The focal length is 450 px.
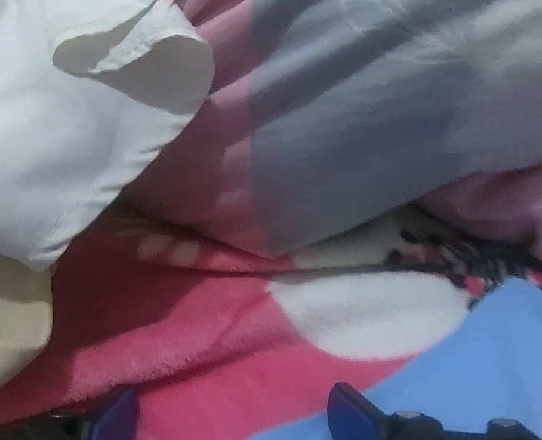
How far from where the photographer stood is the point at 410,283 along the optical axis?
188mm

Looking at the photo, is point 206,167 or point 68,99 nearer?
point 68,99

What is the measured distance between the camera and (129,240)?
8.01 inches

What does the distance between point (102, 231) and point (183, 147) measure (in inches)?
2.63

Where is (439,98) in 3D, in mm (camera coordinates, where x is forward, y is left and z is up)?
(142, -58, 43)

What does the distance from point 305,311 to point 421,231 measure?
0.076m

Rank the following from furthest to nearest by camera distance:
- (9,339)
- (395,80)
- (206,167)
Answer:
(206,167)
(395,80)
(9,339)

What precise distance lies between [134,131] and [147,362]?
0.081 meters

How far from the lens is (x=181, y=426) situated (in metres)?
0.137

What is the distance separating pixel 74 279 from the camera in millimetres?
178

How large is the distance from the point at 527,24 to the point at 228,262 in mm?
157

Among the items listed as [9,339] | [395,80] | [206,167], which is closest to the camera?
[9,339]

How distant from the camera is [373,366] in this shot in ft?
0.517

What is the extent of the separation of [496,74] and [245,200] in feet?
0.355

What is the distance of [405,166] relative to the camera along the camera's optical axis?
16.4cm

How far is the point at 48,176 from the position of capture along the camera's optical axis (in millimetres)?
123

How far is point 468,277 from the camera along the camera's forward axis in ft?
0.643

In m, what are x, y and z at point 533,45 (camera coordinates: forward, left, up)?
(0.124, -0.089, 0.062)

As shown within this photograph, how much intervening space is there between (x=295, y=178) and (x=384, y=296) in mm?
62

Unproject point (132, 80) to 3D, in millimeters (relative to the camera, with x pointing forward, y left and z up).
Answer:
(142, 46, 49)

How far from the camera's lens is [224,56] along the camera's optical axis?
6.07 inches

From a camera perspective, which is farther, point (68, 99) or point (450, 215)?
point (450, 215)

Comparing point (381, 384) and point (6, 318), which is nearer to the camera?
point (6, 318)
